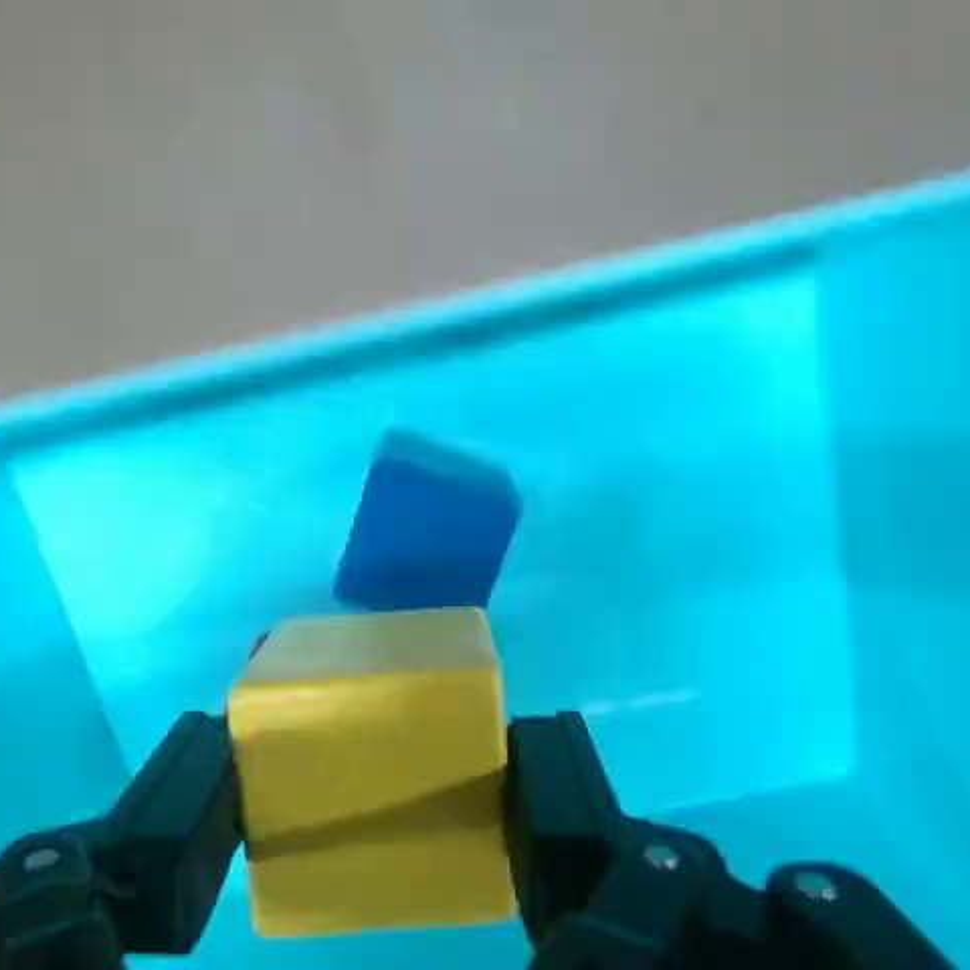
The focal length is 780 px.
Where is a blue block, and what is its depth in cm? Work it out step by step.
Location: (427, 518)
Endpoints: (356, 513), (503, 560)
Span in pixels = √((503 - 356)² + (560 - 513)²) = 154 px
True span ≈ 4.8 cm
Distance from the camera = focal length · true span / span in pixels = 780 · 4.8 / 154 = 24.3 cm
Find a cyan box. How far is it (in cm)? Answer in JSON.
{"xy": [914, 463], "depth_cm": 24.1}
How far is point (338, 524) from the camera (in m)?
0.294
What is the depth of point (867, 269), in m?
0.243
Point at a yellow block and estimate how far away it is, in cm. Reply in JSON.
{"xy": [372, 789], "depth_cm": 12.6}
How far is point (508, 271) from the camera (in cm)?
27.1
